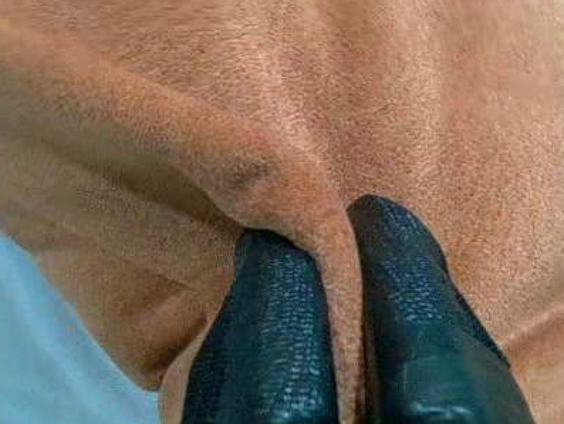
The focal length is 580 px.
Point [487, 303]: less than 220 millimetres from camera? Yes.
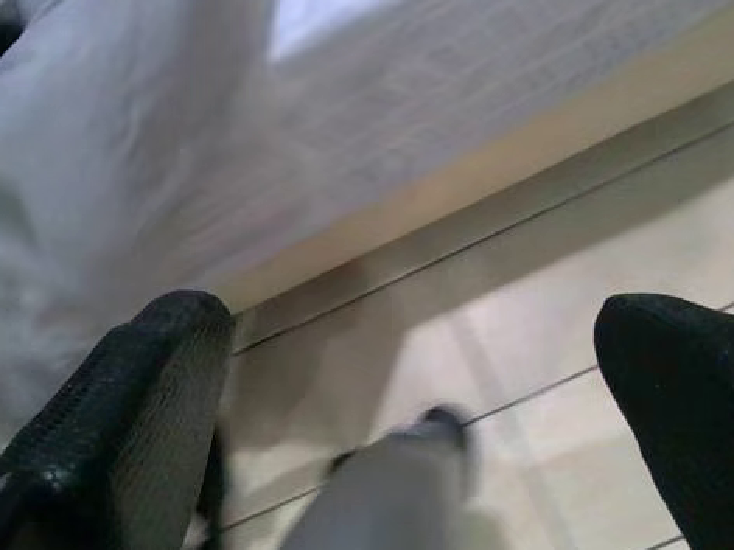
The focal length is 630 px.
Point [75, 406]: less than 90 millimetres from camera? Yes.
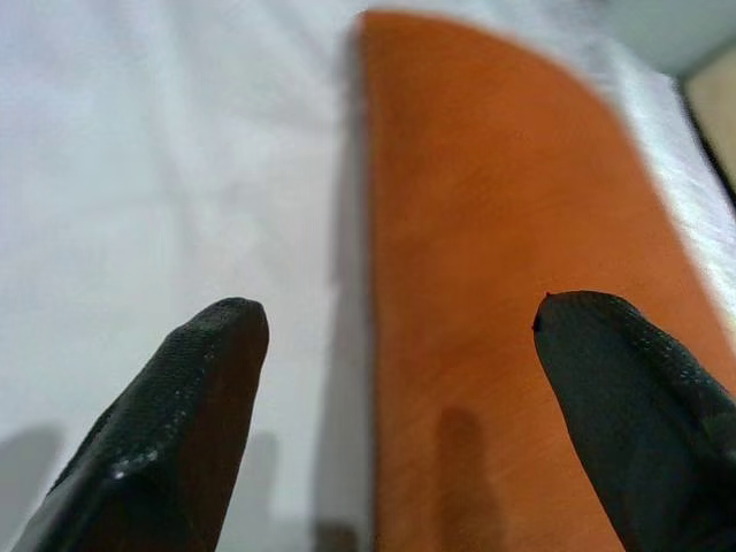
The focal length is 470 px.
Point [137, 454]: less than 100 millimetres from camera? Yes.
